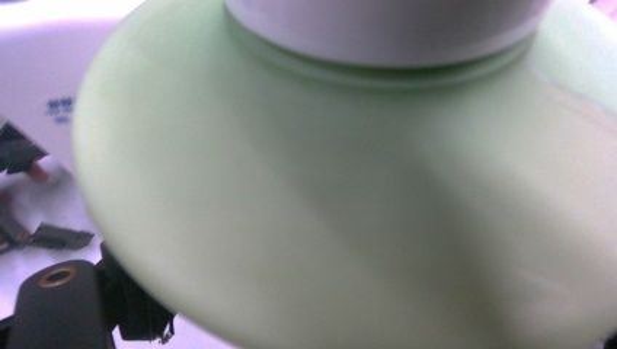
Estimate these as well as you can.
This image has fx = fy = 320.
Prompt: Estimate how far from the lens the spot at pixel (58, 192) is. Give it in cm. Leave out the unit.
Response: 31.9

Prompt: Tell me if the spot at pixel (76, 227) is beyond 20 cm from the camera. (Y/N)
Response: Y

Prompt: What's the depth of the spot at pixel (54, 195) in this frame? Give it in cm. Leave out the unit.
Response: 31.6

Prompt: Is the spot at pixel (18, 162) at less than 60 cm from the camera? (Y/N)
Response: Y

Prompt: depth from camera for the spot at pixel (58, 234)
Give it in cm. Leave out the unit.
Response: 26.5

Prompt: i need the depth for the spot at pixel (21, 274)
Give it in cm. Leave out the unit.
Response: 27.6

